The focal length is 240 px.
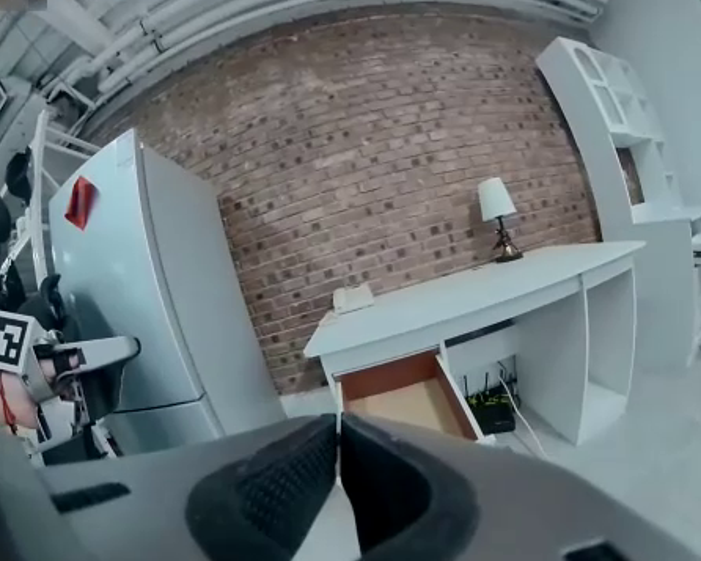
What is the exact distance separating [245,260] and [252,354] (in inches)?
18.16

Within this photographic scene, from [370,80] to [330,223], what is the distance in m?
0.82

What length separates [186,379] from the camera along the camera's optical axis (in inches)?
20.47

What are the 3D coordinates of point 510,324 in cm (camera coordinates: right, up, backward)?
(78.0, -20.2, -102.8)

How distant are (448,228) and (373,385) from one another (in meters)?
0.84

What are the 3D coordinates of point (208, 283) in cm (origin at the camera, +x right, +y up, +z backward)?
(-51.5, -0.5, -77.9)

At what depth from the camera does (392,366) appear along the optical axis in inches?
23.94

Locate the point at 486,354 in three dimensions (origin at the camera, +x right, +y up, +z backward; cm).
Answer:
(64.8, -34.0, -101.1)

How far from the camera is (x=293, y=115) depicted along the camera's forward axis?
1.08 meters

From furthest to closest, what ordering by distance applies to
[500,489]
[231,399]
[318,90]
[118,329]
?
[318,90], [231,399], [118,329], [500,489]

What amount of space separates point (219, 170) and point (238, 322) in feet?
2.63

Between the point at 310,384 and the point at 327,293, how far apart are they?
0.49m

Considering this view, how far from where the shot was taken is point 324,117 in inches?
42.47

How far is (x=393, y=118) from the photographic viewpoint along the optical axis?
1.08m

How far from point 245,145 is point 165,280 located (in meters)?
0.87

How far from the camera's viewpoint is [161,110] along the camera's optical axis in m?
1.05

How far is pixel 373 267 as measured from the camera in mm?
1119

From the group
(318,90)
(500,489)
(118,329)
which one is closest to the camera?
(500,489)

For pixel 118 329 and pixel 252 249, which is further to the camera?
pixel 252 249

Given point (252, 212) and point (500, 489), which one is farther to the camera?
point (252, 212)

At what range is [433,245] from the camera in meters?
1.12

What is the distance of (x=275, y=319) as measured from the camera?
1125mm

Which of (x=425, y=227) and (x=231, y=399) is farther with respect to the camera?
(x=425, y=227)
